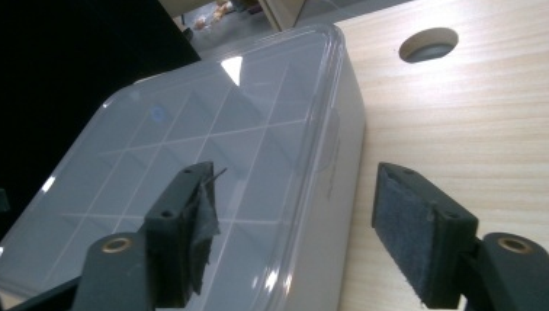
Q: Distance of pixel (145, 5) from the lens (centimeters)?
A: About 119.0 centimeters
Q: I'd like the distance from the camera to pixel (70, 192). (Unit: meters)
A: About 0.316 meters
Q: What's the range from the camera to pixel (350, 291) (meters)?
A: About 0.202 meters
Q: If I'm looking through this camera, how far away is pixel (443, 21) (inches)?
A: About 12.0 inches
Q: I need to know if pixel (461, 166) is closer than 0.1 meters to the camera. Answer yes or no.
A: No
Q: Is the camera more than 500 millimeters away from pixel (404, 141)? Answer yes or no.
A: No
